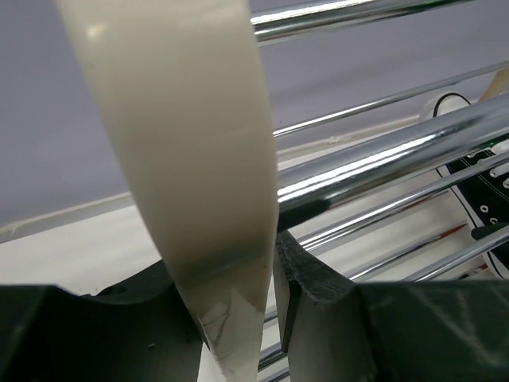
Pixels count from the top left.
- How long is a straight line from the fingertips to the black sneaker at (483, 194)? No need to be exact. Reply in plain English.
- The black sneaker at (483, 194) is located 35 cm from the end effector's fingertips.
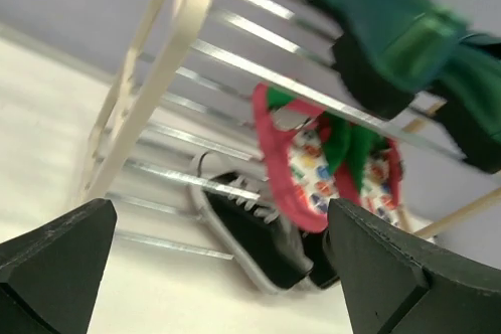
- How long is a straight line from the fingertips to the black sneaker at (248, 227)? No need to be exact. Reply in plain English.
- The black sneaker at (248, 227) is located 43 cm from the end effector's fingertips.
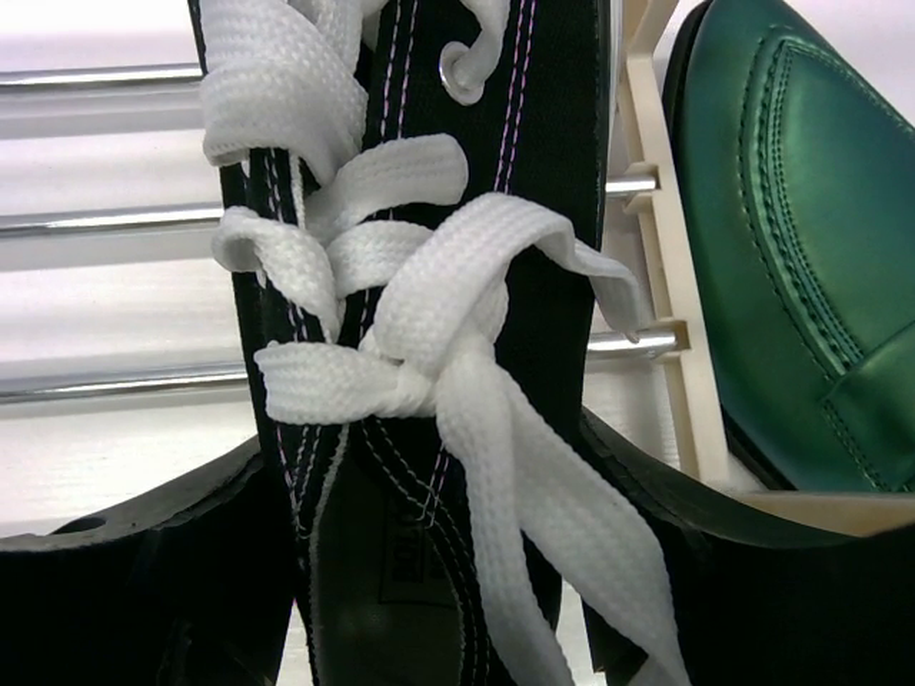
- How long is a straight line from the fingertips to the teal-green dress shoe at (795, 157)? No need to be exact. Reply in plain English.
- The teal-green dress shoe at (795, 157) is located 14 cm from the end effector's fingertips.
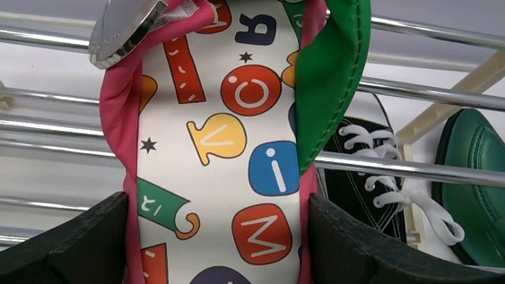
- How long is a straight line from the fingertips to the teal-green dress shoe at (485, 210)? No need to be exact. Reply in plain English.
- The teal-green dress shoe at (485, 210) is located 34 cm from the end effector's fingertips.
